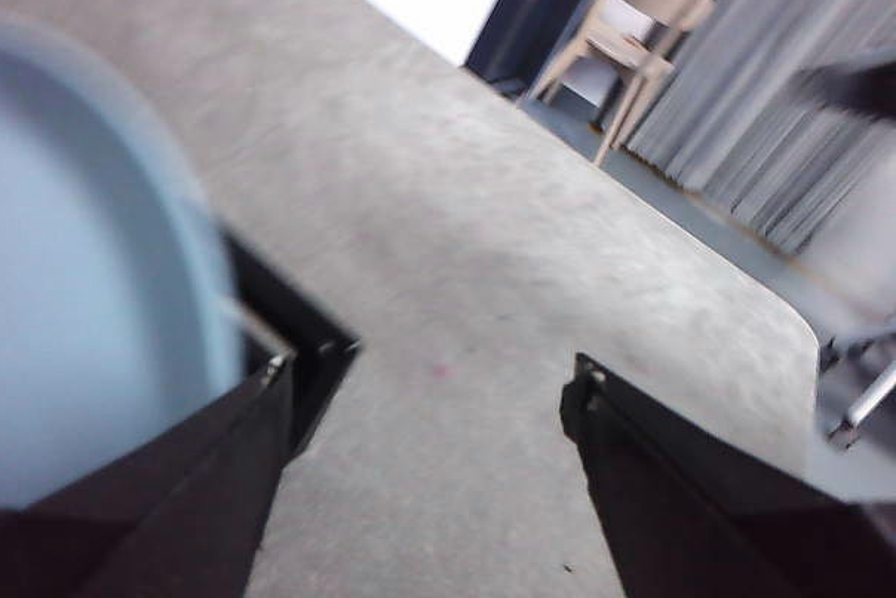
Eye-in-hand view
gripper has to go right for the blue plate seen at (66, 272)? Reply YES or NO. NO.
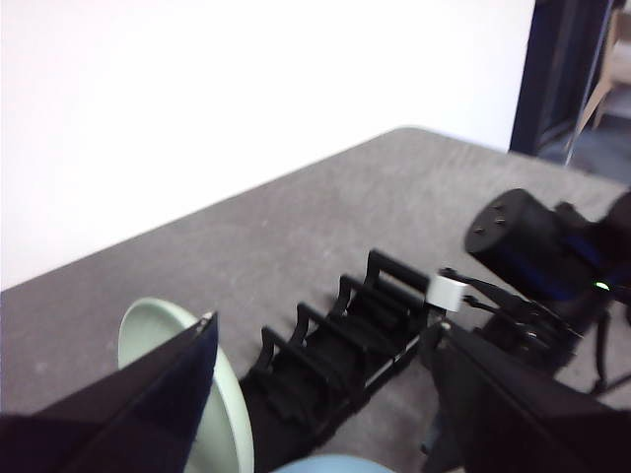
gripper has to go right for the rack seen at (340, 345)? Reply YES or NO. YES.
